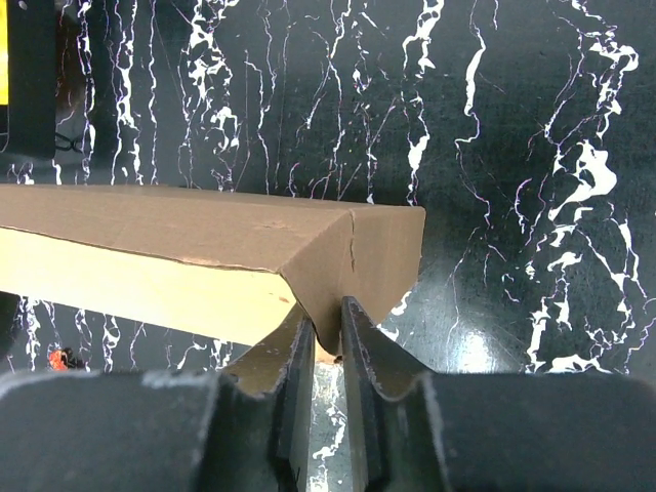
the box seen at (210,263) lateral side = left
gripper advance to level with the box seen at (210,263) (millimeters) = 6
